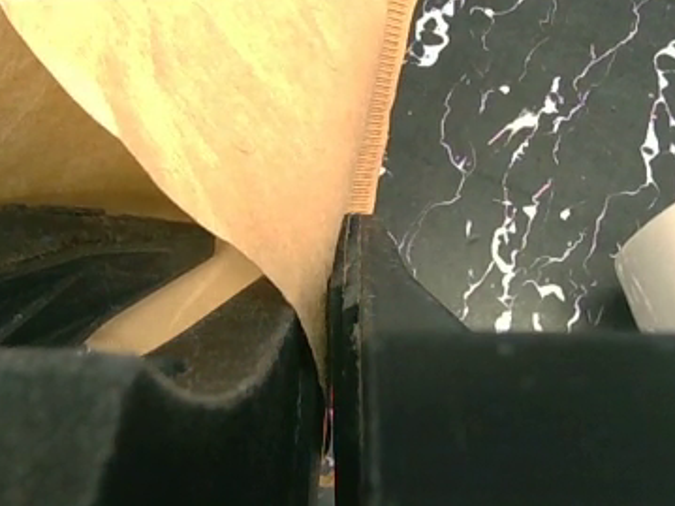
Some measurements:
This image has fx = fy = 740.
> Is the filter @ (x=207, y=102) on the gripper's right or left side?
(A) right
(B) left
B
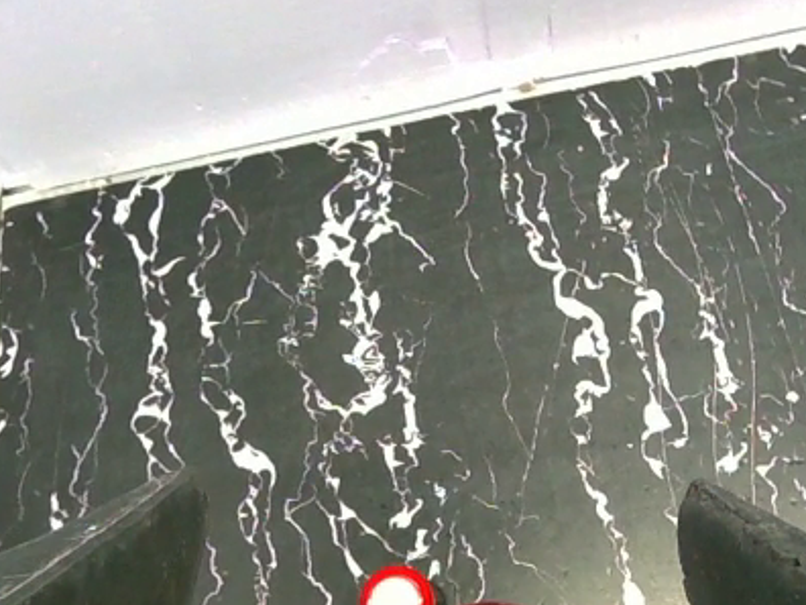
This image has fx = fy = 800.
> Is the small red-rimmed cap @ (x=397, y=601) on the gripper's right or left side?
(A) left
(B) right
A
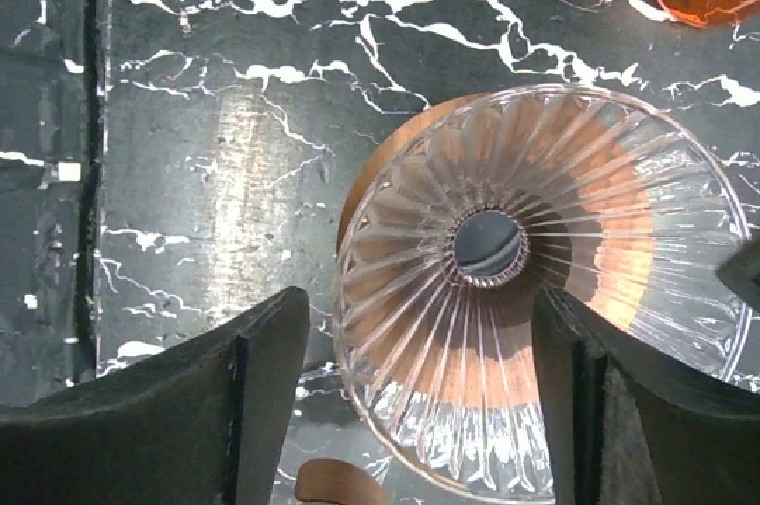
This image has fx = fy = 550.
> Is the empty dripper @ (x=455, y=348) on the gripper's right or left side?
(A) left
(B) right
B
